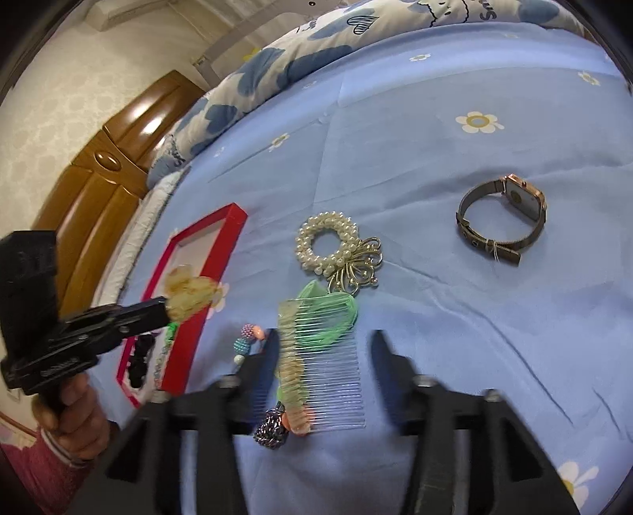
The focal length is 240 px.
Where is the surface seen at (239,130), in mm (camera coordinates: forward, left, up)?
(627, 251, 432)

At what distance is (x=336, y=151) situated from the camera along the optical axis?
265mm

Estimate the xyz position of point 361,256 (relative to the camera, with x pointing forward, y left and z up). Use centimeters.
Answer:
(17.0, -2.8, 1.1)

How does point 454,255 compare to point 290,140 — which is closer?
point 454,255

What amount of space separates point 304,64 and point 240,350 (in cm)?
78.7

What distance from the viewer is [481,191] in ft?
0.460

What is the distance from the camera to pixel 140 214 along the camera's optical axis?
0.671 metres

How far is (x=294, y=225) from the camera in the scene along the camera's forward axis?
0.237m

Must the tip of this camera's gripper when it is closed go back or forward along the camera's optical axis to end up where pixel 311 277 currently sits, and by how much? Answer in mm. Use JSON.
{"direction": "forward", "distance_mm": 64}

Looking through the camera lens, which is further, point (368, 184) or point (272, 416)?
point (368, 184)

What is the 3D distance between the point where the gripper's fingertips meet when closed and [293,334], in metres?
0.030

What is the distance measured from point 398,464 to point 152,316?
176 mm

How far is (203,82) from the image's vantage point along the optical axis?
119.7 cm

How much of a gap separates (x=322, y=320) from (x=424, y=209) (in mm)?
108

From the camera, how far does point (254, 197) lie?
324 millimetres

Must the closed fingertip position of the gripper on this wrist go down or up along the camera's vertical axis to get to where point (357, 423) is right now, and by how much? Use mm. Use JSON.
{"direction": "down", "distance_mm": 47}

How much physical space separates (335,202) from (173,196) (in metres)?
0.755

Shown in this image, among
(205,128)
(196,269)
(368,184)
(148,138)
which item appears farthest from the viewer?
(148,138)

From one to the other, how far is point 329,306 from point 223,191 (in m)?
0.367

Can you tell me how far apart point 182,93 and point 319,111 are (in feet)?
4.933

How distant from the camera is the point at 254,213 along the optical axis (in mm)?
298

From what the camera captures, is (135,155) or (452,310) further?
(135,155)

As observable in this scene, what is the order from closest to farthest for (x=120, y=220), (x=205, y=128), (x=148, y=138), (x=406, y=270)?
(x=406, y=270) < (x=205, y=128) < (x=120, y=220) < (x=148, y=138)

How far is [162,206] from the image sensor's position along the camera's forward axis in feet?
2.310

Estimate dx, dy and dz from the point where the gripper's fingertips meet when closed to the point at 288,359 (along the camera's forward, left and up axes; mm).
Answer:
(16, 22, -18)

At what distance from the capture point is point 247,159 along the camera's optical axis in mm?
439

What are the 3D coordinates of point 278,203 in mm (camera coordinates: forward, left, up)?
(276, 51, 80)
